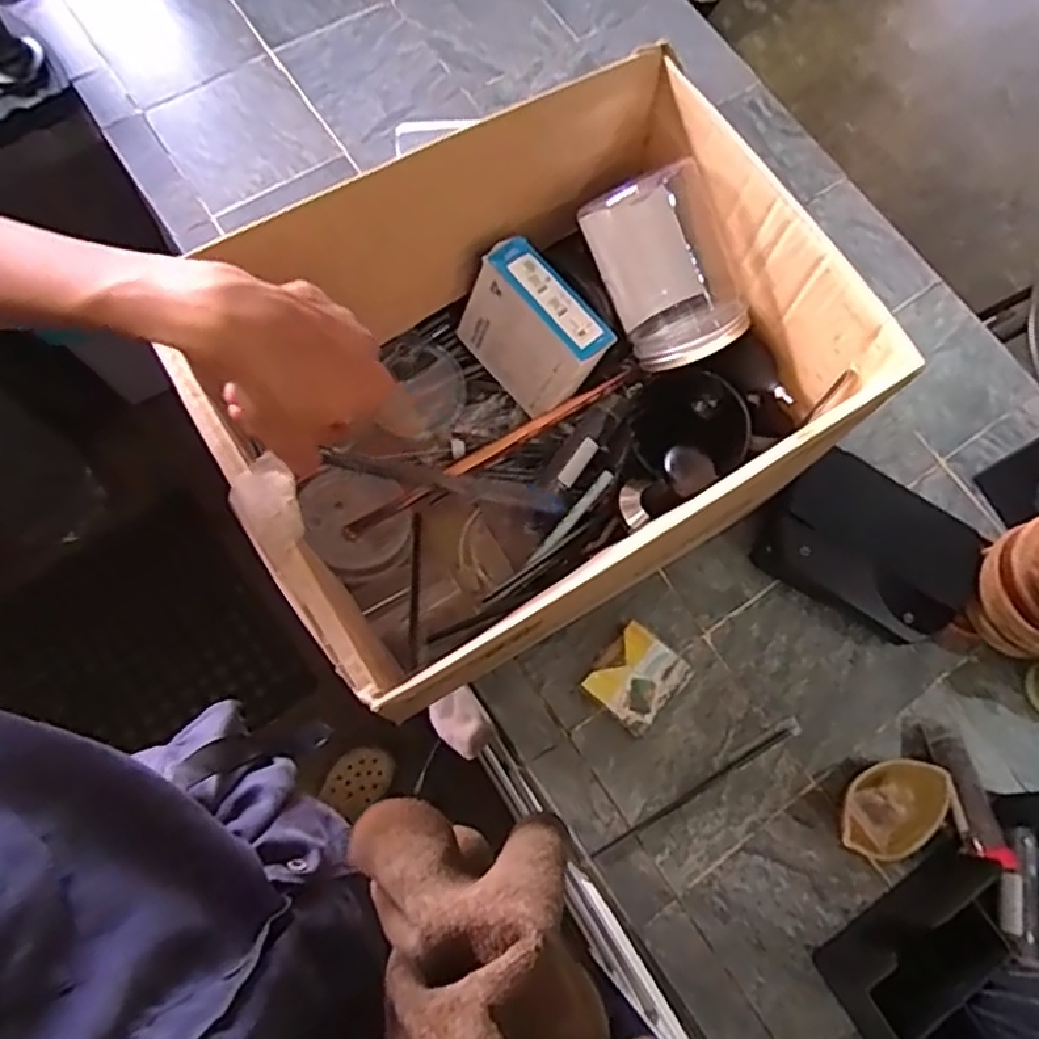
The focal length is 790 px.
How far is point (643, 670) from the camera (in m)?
0.635
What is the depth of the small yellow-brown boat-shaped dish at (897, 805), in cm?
63.2
